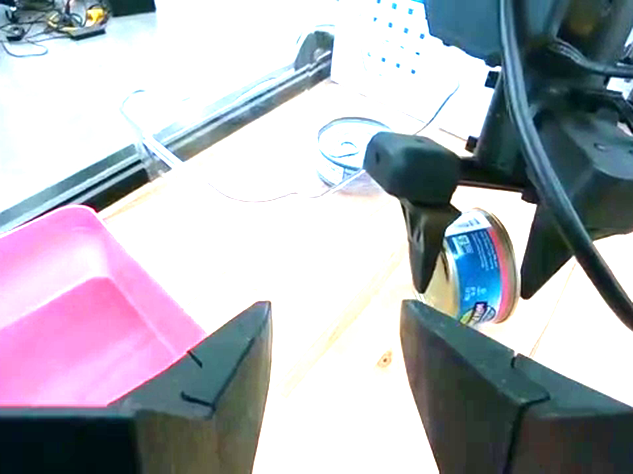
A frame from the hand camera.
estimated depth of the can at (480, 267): 11 in
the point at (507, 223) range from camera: 16 in
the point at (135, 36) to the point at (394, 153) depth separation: 90 in
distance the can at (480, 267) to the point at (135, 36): 111 in
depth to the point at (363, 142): 17 in
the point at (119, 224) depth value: 15 in
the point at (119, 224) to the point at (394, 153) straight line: 10 in
